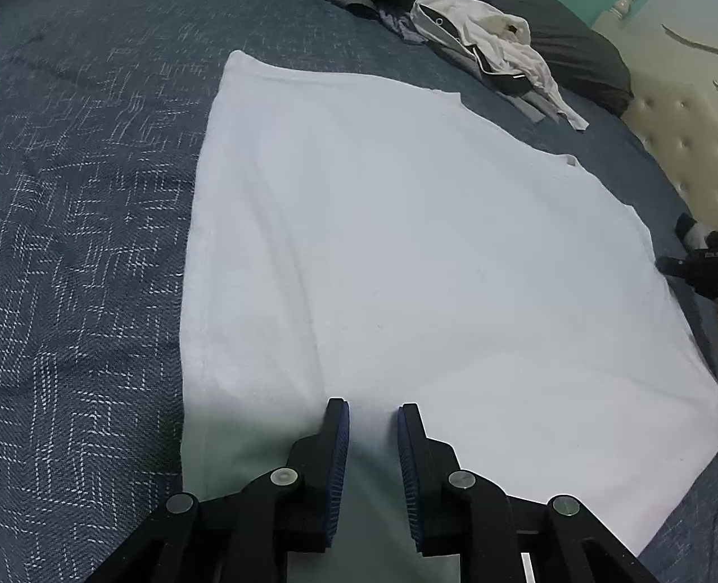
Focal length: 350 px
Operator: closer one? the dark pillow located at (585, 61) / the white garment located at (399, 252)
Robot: Of the dark pillow located at (585, 61) and the white garment located at (399, 252), the lower depth value goes to the white garment.
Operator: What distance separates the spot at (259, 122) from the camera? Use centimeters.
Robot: The range from the camera to the spot at (259, 122) is 17.2 cm.
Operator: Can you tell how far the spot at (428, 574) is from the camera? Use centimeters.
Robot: Measured from the camera, the spot at (428, 574) is 9.2 cm away.
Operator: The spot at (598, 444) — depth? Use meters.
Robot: In this image, the depth of the spot at (598, 444) is roughly 0.153 m.
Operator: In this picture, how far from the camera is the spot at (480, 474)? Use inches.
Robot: Relative to the camera, the spot at (480, 474) sits at a depth of 4.9 in.
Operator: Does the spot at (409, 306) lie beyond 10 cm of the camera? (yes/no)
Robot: yes
